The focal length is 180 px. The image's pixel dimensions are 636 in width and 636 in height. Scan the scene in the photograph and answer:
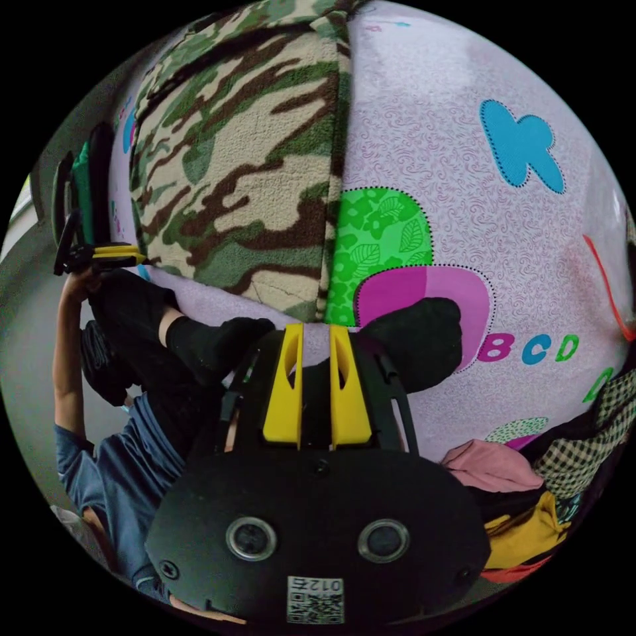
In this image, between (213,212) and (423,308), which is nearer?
(423,308)

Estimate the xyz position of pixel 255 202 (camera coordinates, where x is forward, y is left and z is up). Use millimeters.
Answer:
(142, 58, 109)

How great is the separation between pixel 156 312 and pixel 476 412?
21.53 inches

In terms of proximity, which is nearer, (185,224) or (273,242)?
(273,242)

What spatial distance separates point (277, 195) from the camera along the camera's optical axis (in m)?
0.13

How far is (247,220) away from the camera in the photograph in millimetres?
155

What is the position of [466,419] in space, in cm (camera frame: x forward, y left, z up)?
(19.6, -21.5, -14.2)

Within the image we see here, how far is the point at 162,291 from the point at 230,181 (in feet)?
0.92

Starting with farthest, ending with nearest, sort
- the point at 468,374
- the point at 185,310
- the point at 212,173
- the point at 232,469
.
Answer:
the point at 185,310 → the point at 468,374 → the point at 212,173 → the point at 232,469

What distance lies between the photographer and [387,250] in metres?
0.13

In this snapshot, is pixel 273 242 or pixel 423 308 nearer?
pixel 423 308

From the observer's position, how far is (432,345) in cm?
13.5

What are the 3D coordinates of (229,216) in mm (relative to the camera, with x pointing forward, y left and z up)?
(159, 92, 108)

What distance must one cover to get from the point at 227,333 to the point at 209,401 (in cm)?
28.7

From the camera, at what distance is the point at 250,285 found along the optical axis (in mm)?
194

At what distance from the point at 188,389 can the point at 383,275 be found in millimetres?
441

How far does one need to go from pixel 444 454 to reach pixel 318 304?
1.288 feet

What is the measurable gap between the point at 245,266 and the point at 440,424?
0.34 metres

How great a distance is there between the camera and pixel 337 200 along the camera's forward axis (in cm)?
11.9

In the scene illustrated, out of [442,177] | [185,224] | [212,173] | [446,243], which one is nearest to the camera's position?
[442,177]

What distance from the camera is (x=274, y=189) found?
13.0 centimetres

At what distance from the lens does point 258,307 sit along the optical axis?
0.22m

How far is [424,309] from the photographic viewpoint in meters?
0.13
